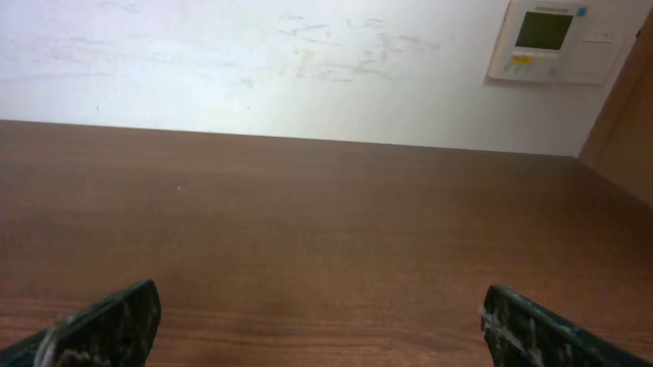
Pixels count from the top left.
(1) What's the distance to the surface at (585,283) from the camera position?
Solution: The surface at (585,283) sits about 0.353 meters away.
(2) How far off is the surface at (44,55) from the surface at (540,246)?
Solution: It comes to 0.783 meters.
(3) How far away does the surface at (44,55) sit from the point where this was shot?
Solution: The depth is 0.532 meters.
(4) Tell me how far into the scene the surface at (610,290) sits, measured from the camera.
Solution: Estimated at 0.349 meters.
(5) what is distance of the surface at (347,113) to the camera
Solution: About 0.605 meters from the camera.
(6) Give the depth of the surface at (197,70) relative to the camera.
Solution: It's 0.555 meters away.
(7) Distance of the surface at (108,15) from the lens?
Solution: The camera is 0.508 meters from the surface at (108,15).
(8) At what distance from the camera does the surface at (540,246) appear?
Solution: The depth is 0.403 meters.
